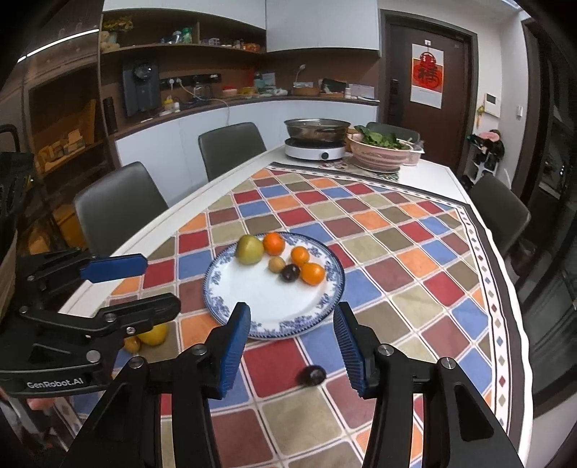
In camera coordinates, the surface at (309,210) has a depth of 20 inches.
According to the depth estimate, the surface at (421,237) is 17 inches from the camera.
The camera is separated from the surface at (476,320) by 10 inches.
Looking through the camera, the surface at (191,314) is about 11 inches away.
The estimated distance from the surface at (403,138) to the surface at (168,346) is 55 inches.
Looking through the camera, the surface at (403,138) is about 42 inches away.
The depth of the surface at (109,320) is 3 inches.
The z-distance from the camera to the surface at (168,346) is 10 inches.
